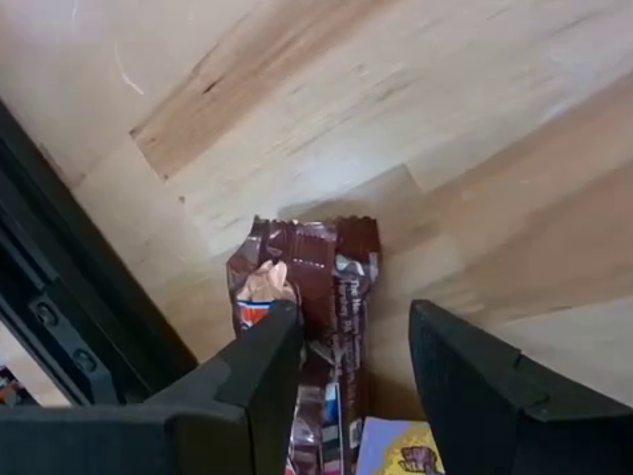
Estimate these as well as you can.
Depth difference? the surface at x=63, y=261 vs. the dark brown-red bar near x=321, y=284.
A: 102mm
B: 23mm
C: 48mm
C
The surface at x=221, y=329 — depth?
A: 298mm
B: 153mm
B
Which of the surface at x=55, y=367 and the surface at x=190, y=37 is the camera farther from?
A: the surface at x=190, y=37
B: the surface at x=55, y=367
B
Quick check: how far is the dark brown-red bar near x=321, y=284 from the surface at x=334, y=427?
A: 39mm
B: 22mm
A
